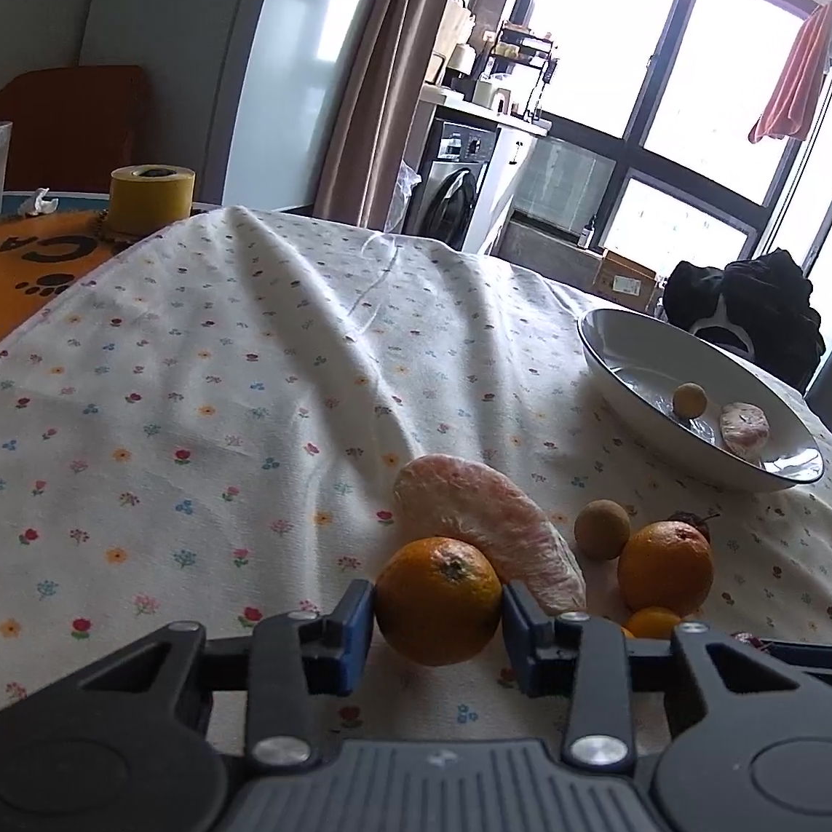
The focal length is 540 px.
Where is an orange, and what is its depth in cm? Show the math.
Location: (436, 594)
Endpoints: (437, 537), (437, 665)
Span in the image = 665 - 537 = 128 px
Real span ≈ 3.4 cm
Depth = focal length × real span / span in the image = 540 × 3.4 / 128 = 14.3 cm
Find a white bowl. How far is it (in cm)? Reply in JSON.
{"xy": [638, 357], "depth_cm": 40.1}
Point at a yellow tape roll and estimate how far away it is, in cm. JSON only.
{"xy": [148, 196], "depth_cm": 36.8}
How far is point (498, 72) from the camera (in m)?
2.287
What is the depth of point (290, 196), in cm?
103.1
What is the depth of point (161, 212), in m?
0.382
